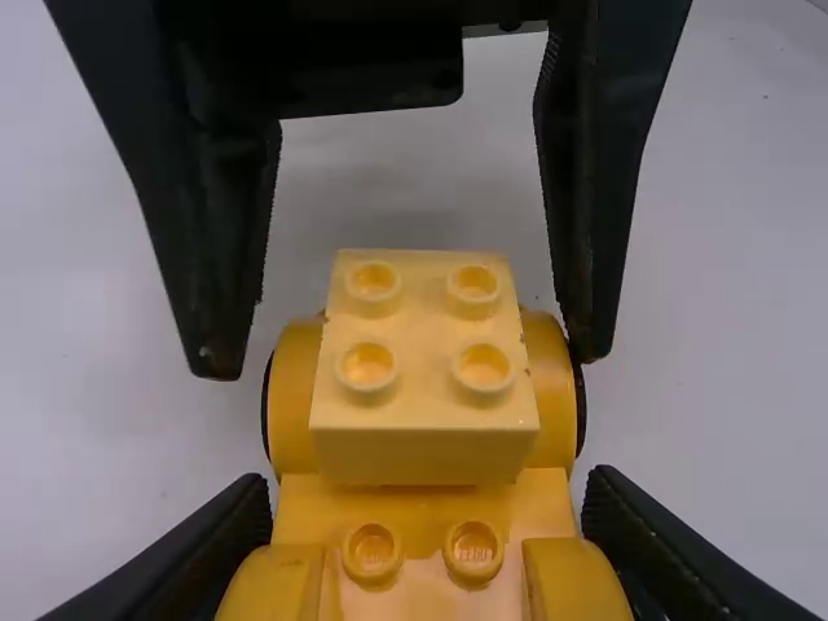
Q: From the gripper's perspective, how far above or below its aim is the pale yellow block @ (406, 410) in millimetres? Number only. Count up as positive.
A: 29
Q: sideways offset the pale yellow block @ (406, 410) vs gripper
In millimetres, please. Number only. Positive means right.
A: -3
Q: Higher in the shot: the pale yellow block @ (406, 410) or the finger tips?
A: the pale yellow block @ (406, 410)
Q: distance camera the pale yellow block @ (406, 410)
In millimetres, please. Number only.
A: 72
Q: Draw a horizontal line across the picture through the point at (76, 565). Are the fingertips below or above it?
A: above
